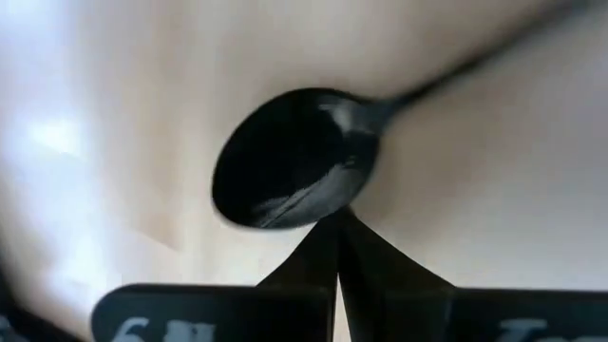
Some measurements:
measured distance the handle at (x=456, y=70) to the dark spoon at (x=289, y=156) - 0.053m.
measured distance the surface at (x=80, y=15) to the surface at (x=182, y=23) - 0.039m.
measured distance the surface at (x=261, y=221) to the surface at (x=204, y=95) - 0.050m.
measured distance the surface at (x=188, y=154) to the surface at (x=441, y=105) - 0.085m.
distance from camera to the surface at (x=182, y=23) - 0.089m.
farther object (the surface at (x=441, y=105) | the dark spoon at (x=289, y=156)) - The dark spoon at (x=289, y=156).
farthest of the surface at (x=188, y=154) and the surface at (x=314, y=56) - The surface at (x=188, y=154).
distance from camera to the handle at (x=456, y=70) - 0.074m.
